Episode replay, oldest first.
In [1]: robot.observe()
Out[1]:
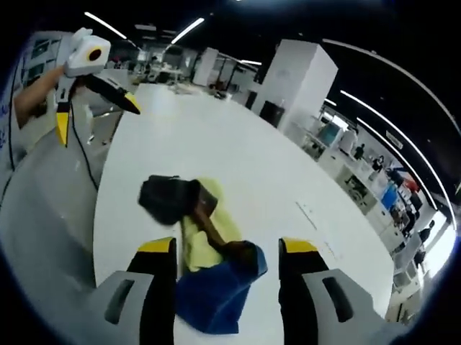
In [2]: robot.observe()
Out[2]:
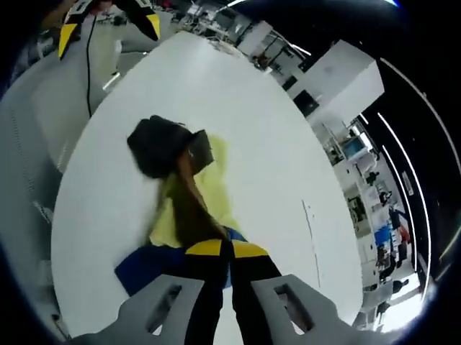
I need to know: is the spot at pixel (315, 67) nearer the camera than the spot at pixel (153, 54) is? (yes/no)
no
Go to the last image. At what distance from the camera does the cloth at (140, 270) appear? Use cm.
13.4
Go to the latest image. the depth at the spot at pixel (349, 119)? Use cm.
226.6
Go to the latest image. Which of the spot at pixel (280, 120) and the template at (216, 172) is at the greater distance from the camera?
spot at pixel (280, 120)
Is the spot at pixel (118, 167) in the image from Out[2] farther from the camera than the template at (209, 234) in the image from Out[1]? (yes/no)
no
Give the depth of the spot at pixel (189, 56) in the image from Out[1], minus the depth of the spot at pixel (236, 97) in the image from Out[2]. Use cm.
469.2
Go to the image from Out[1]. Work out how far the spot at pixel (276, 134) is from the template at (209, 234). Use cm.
104.7
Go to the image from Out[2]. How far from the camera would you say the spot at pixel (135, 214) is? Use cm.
17.9
